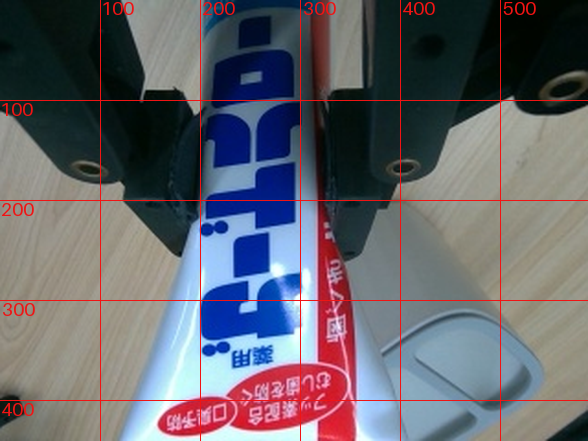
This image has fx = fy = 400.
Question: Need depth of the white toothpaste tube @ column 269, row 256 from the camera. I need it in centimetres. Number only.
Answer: 8.7

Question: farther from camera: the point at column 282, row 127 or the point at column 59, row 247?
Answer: point at column 59, row 247

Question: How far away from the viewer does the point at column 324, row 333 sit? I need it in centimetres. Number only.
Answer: 8.4

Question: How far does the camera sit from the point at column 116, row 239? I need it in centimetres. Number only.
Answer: 25.9

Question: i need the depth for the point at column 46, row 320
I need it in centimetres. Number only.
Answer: 28.8

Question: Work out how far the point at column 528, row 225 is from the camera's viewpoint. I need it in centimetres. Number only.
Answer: 27.0

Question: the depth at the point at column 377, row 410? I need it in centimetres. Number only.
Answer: 8.4

